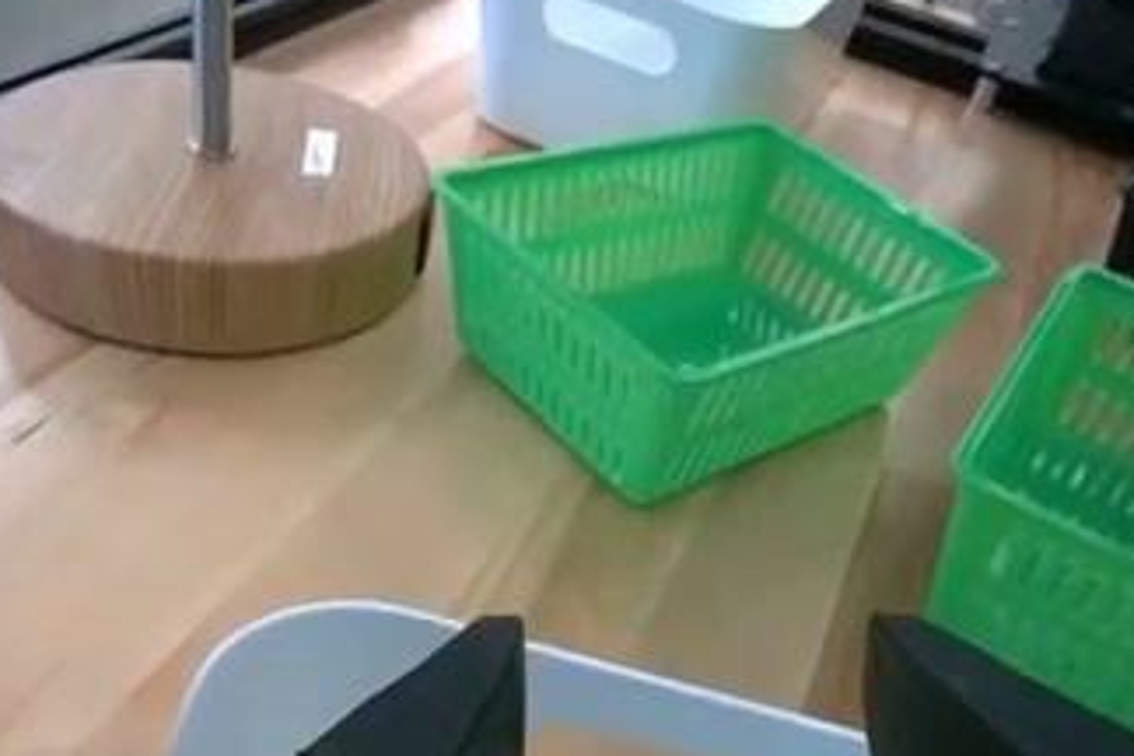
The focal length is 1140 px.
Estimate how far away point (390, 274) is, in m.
0.367
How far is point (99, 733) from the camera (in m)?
0.240
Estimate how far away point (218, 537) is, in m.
0.288
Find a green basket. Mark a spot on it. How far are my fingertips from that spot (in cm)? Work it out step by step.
Where the fingertips would meet: pixel (712, 672), depth ≈ 11.0 cm
Green basket: pixel (712, 295), depth ≈ 43.1 cm
Forward = object depth − fingertip depth = 43.1 − 11.0 = 32.1 cm
Right of the fingertips ≈ 3.0 cm
Down from the fingertips ≈ -8.7 cm
Distance = √(forward² + right² + down²) = √(32.1² + 3.0² + (-8.7)²) = 33.4 cm
